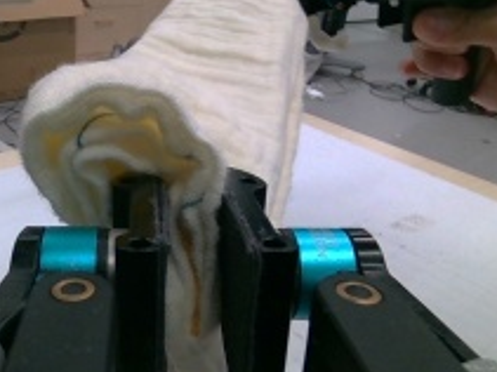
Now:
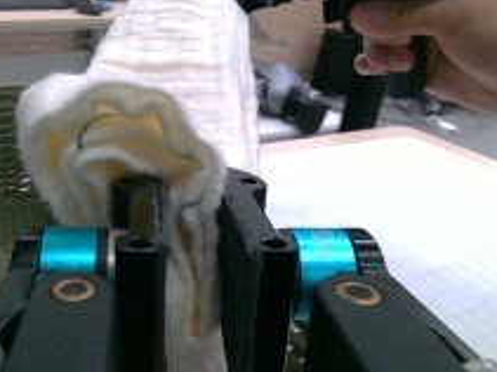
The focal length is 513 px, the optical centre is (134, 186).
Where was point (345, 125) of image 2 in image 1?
hidden
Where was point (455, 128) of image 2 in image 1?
[321, 94]
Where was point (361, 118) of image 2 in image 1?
hidden
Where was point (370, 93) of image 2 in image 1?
hidden
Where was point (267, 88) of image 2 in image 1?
hidden
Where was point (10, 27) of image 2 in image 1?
out of view
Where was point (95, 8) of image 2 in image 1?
out of view
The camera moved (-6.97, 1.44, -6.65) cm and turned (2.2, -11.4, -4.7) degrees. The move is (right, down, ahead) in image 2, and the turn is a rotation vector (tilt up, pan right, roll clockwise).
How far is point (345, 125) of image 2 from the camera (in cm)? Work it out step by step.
Match in image 1: hidden, so can't triangulate
Depth by eye ≈ 162.8 cm
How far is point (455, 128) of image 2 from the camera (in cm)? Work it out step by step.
Match in image 1: (321, 94)
Lens distortion: small
Corrected for the turn = (321, 94) rotated by (-2.2, 11.4, 4.7) degrees = (453, 127)
Parallax in x = 453 - 455 = -2 px, too small to triangulate
Depth by eye ≈ 291.1 cm
